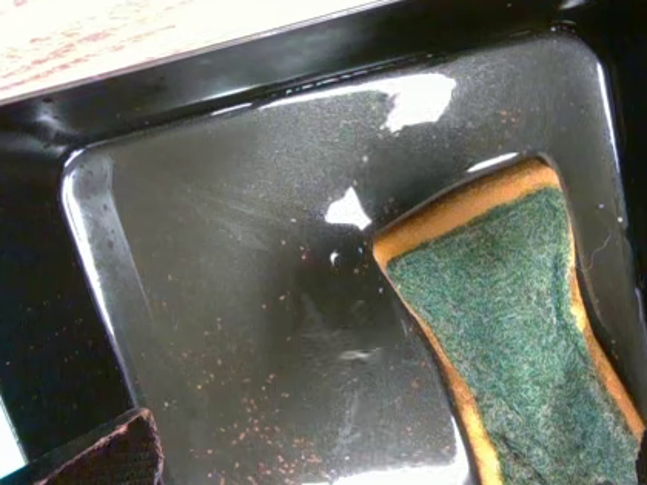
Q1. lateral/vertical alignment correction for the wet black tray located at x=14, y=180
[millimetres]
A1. 107 mm left and 32 mm up, then it's aligned.

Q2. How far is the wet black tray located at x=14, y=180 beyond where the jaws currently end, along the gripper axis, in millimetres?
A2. About 62 mm.

